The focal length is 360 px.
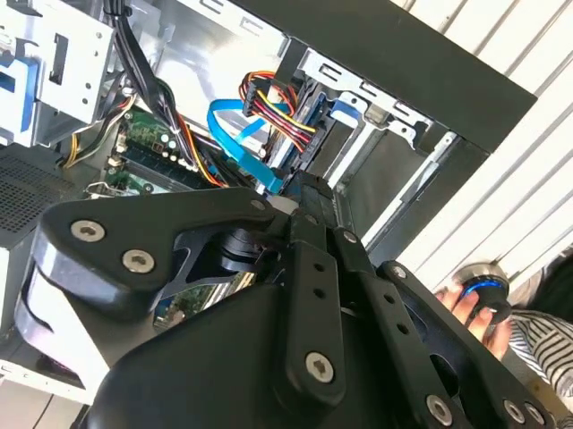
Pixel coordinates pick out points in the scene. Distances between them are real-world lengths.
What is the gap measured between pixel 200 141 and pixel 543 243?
1.394ft

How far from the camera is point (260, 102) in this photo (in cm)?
21.2

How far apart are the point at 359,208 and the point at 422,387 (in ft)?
0.904

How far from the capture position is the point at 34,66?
7.81 inches

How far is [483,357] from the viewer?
0.096 m

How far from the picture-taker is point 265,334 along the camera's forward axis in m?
0.076

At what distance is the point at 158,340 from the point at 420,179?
0.192 m

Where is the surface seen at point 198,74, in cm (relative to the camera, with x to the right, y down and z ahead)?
(-8.8, -13.9, 35.8)

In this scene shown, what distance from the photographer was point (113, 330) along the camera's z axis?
69 mm

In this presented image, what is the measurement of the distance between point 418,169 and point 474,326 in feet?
1.014

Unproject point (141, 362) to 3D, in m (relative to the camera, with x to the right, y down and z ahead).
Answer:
(-0.024, 0.025, 0.059)

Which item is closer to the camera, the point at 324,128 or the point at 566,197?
the point at 324,128

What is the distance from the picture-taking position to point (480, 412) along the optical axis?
84 mm

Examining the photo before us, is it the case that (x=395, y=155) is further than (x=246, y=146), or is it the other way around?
(x=246, y=146)

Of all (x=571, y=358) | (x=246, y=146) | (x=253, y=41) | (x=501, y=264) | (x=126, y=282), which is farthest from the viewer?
(x=571, y=358)

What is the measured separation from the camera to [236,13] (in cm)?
17.5

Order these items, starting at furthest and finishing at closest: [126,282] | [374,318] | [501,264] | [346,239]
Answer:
[501,264] → [346,239] → [374,318] → [126,282]

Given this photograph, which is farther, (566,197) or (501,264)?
(501,264)

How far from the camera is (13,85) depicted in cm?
20.0

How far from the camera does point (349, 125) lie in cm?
21.1

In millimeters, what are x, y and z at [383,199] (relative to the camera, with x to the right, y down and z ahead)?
(83, -10, 298)

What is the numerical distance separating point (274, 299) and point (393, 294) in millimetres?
37

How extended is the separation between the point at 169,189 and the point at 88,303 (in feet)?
1.146
